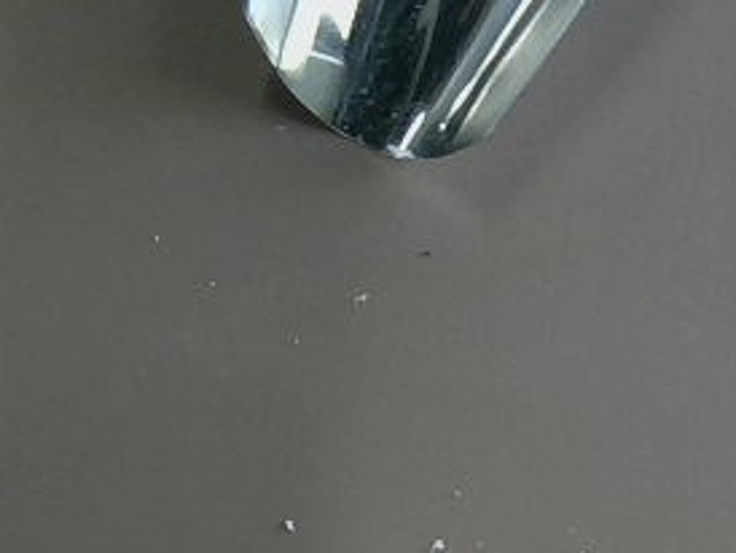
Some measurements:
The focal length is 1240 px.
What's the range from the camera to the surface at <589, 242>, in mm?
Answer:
329 mm.
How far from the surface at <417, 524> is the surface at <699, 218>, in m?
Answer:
Estimated: 0.111 m.
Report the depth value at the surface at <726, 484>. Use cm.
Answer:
The camera is 31.7 cm from the surface at <726, 484>.
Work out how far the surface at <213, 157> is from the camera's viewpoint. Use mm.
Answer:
Around 343 mm.
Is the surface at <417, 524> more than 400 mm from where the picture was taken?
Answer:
no
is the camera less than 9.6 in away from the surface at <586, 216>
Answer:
no
